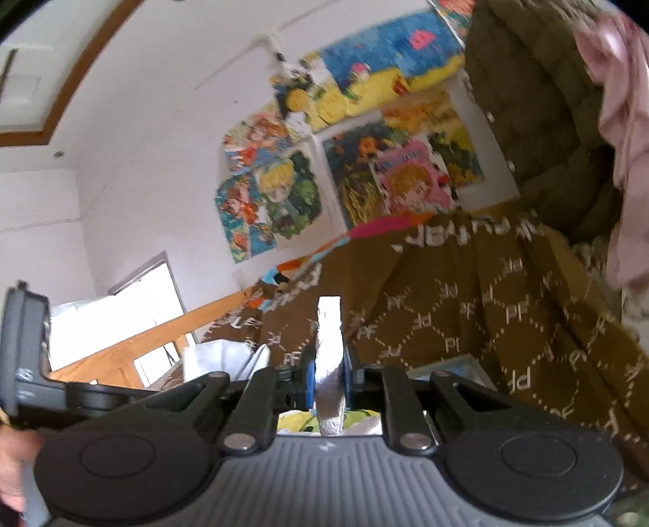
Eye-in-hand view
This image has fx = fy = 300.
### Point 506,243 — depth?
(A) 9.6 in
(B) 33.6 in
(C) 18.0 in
(C) 18.0 in

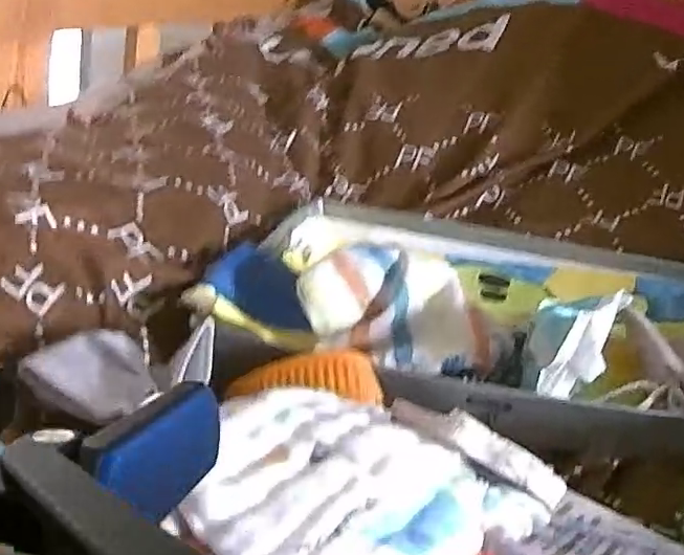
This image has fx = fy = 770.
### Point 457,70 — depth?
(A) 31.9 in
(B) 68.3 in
(A) 31.9 in

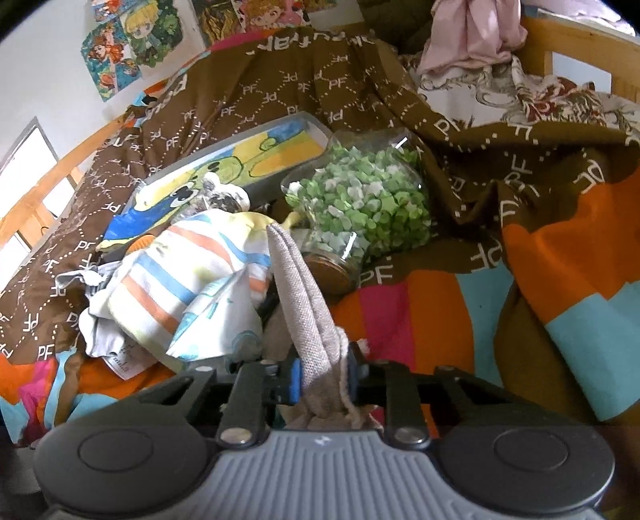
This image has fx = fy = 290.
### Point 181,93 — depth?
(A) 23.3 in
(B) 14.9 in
(A) 23.3 in

